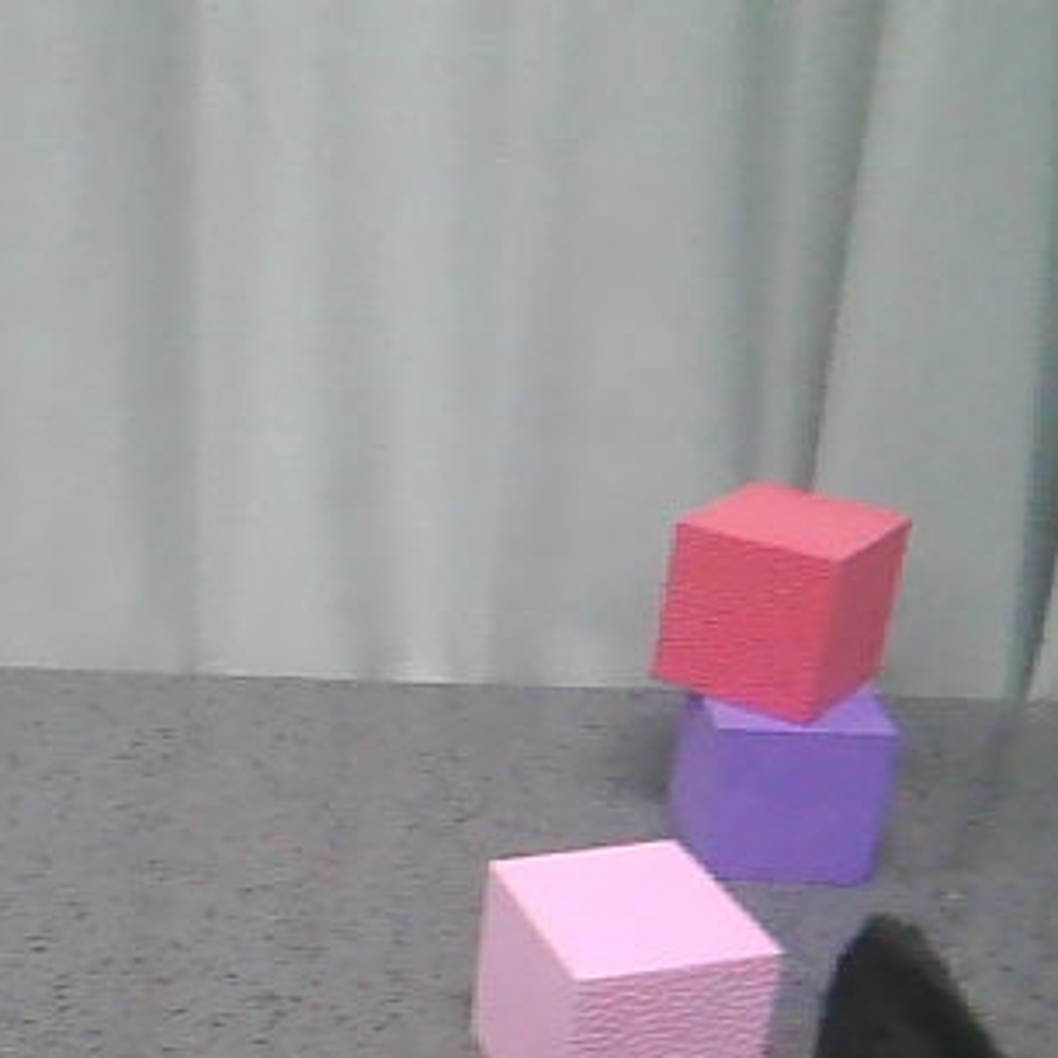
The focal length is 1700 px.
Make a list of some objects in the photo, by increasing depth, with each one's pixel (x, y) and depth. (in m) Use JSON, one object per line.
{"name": "red block", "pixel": [778, 598], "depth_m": 0.573}
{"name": "purple block", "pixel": [751, 792], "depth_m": 0.591}

